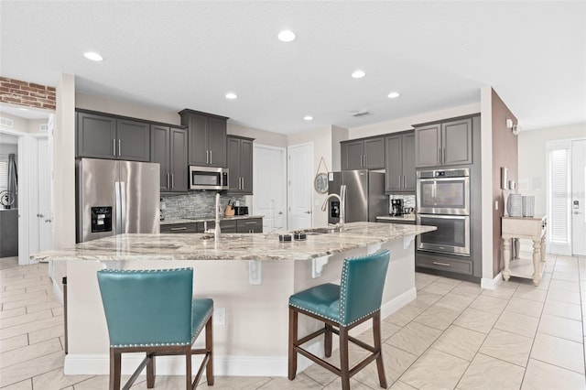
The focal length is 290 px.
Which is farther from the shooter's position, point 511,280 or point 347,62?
point 511,280

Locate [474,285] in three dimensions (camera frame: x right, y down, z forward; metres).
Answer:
(2.53, 1.25, 4.05)

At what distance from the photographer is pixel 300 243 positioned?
6.80ft

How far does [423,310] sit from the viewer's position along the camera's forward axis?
10.4ft

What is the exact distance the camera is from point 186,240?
226cm

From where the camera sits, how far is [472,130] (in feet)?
13.4

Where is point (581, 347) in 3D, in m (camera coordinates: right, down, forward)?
(2.38, 1.25, 2.40)

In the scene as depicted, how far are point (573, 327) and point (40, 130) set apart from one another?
316 inches

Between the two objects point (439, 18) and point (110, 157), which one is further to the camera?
point (110, 157)

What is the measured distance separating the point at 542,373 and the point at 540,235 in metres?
2.41

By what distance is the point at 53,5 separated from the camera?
214cm

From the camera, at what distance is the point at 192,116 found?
4.77 metres

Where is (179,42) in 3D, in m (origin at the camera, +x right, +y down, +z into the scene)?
(-1.04, -1.40, 2.67)

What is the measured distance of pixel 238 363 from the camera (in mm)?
2055

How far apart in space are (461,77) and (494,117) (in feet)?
2.92

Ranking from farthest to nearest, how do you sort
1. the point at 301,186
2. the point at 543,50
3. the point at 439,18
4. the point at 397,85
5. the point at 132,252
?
the point at 301,186 > the point at 397,85 > the point at 543,50 > the point at 439,18 > the point at 132,252

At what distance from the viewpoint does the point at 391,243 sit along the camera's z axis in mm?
3117

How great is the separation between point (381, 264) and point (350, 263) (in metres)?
0.30

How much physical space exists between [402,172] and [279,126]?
256cm

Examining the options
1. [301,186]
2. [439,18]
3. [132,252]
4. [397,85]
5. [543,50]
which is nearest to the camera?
[132,252]

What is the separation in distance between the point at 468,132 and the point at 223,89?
3.45 metres

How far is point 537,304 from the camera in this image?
3.33 meters

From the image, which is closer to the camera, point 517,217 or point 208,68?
point 208,68
